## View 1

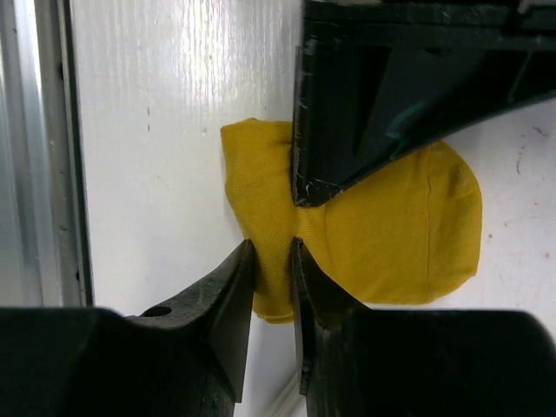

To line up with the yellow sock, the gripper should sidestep right.
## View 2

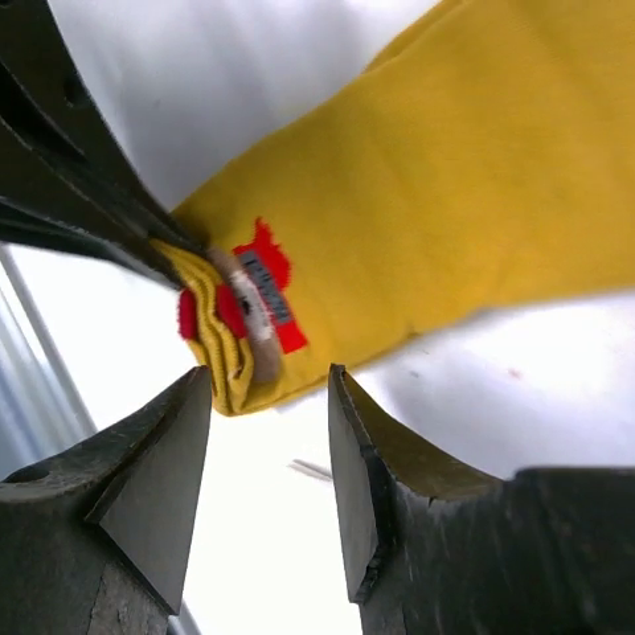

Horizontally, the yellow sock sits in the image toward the right.
